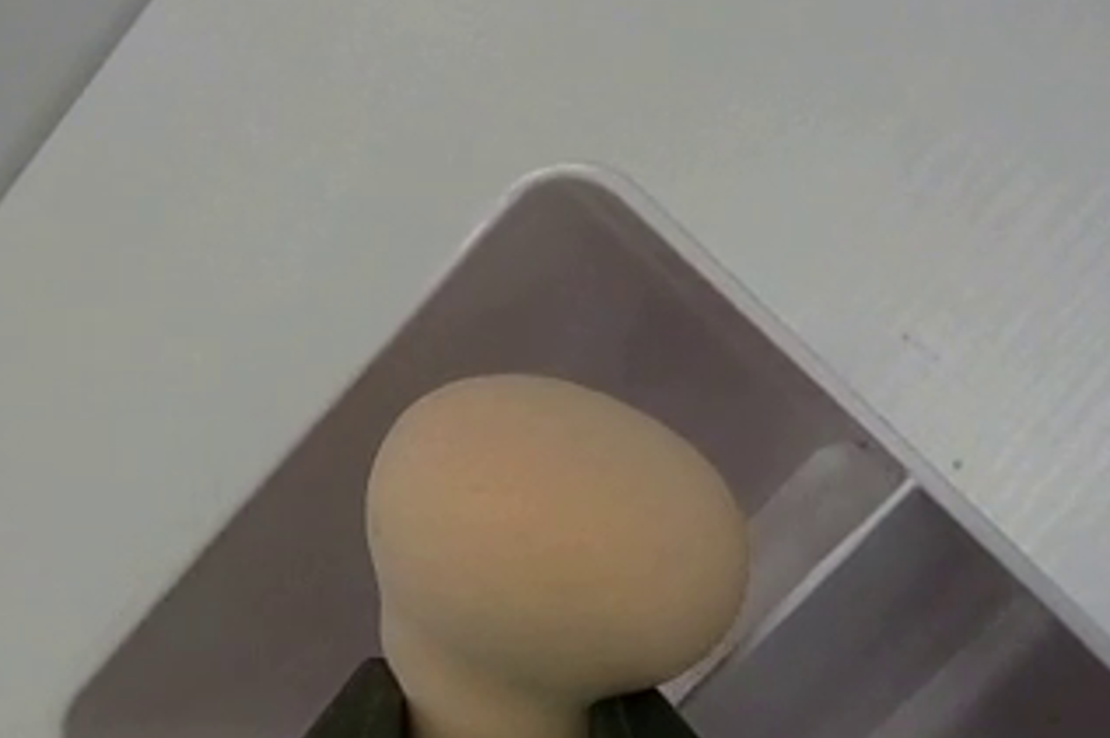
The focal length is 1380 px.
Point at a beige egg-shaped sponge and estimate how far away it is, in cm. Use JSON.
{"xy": [544, 575], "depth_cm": 12.2}
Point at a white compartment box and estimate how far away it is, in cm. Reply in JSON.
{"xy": [260, 585], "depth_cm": 16.8}
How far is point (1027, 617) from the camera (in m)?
0.242
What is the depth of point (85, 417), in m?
0.346
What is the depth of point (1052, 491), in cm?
24.7
